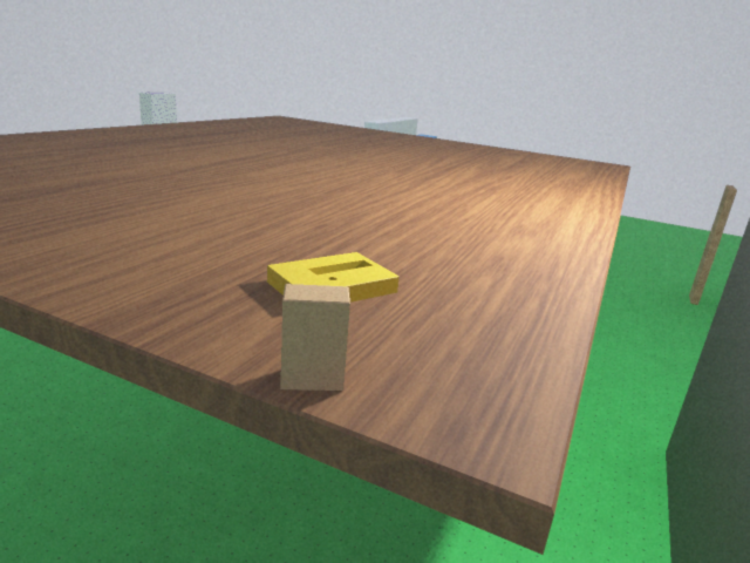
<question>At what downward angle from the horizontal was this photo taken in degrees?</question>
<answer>about 22 degrees</answer>
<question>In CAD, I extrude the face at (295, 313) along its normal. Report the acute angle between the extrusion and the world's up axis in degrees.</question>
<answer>about 90 degrees</answer>
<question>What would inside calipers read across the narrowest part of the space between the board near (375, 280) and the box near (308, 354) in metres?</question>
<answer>about 0.085 m</answer>
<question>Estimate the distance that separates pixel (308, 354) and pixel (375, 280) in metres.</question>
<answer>about 0.154 m</answer>
